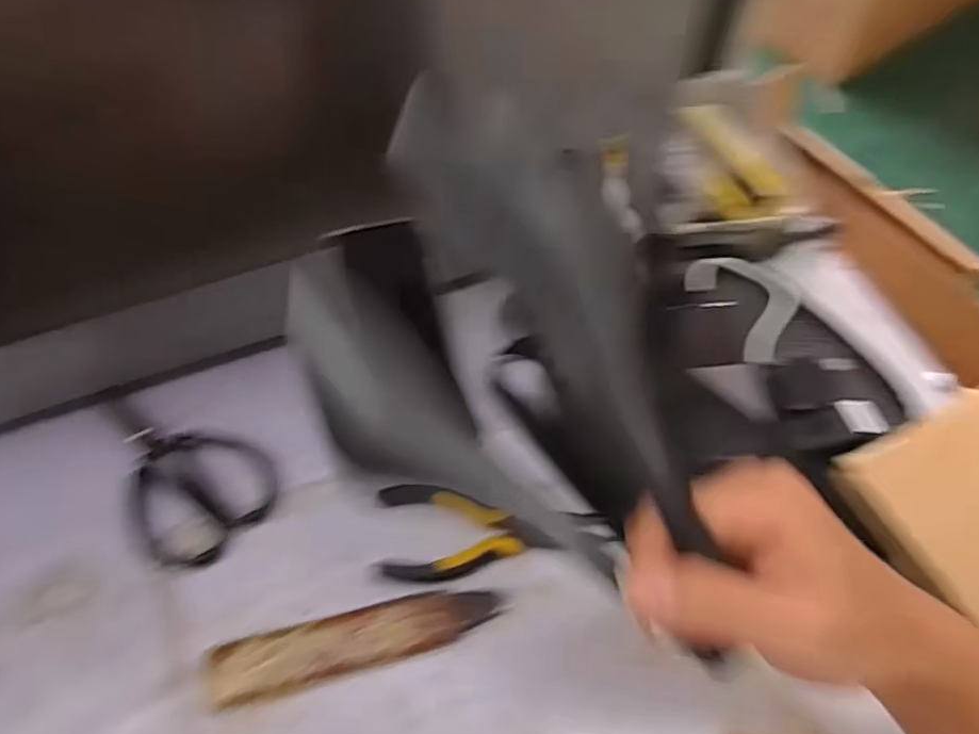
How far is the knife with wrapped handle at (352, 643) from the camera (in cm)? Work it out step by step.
Edges: (204, 680), (505, 602)
True size: about 19.7 cm
Apparent size = sqrt((505 - 204)^2 + (680 - 602)^2) = 311 px
Focal length: about 660 px
Depth = focal length * true size / apparent size = 660 * 19.7 / 311 = 41.8 cm
